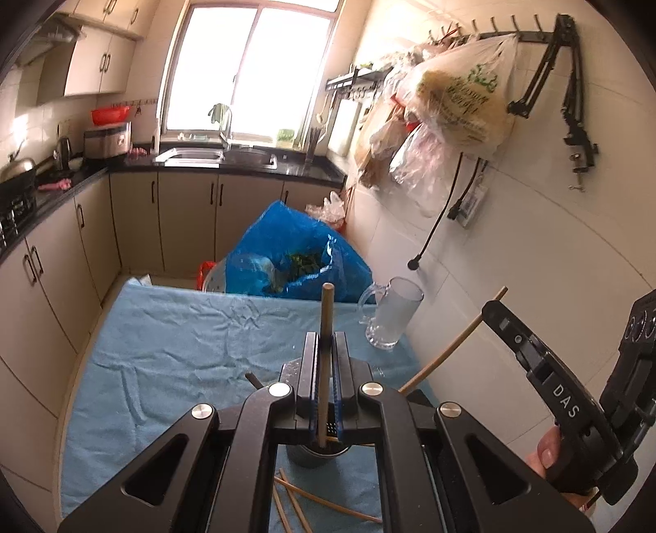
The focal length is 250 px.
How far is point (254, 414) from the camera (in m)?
0.067
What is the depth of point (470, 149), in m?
0.445
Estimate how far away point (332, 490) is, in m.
0.275
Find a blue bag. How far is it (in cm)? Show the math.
Location: (258, 265)
Edges: (236, 245), (359, 255)
Span in pixels = √((359 - 236)² + (255 - 245)²) = 123 px
Physical span ≈ 39.7 cm
Distance from the camera = focal length × physical span / span in pixels = 250 × 39.7 / 123 = 80.7 cm
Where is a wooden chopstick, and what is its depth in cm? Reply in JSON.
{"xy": [288, 485], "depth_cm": 26.7}
